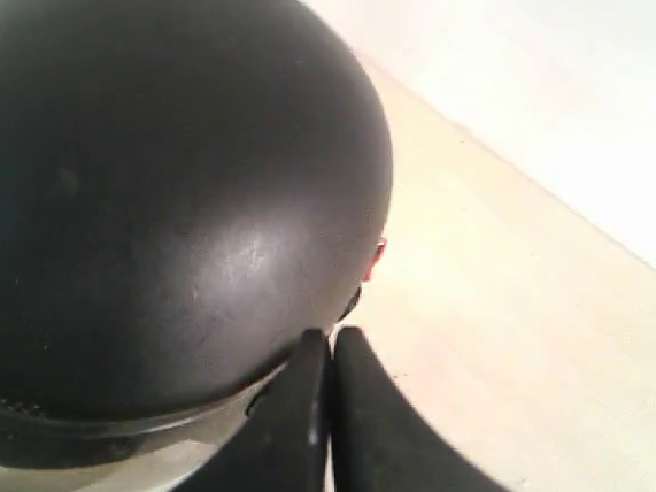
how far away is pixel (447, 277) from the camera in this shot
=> 61.7 cm
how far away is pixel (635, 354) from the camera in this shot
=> 61.2 cm
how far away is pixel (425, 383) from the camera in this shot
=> 56.5 cm
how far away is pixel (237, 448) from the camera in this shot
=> 7.5 cm
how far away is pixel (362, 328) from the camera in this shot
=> 57.9 cm
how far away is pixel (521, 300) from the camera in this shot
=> 61.9 cm
